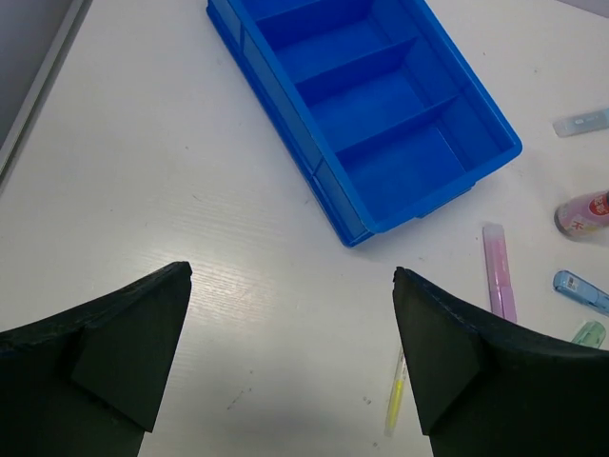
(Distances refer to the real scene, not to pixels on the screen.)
Q1. Please give distance of the spot at pixel 476,404 from the spot at pixel 489,108.
A1. 380 mm

Q2. Please give distance of the spot at pixel 166,271 from the spot at pixel 607,317.
A2. 522 mm

Q3. Please give distance of the spot at pixel 50,344 from the spot at pixel 404,28.
A3. 470 mm

Q4. Looking at this photo, is the spot at pixel 476,404 or the spot at pixel 404,28 farther from where the picture was taken?
A4. The spot at pixel 404,28

Q5. Find the difference in distance from the camera, the spot at pixel 489,108 versus the spot at pixel 166,271.
A5. 253 mm

